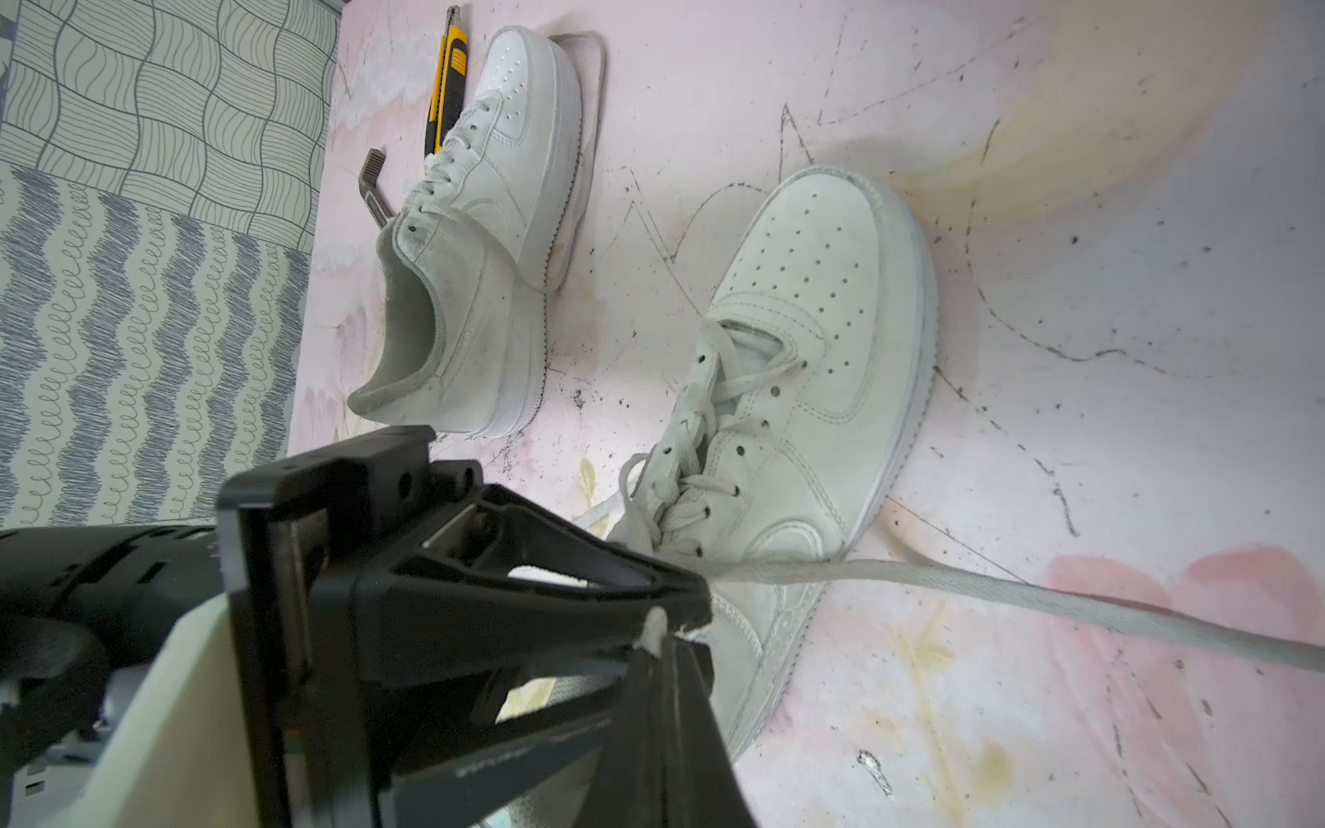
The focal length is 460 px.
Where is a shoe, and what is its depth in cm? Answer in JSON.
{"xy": [466, 243], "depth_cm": 29.1}
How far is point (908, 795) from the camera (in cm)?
20.3
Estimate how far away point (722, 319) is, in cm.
19.2
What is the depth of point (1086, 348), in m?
0.181
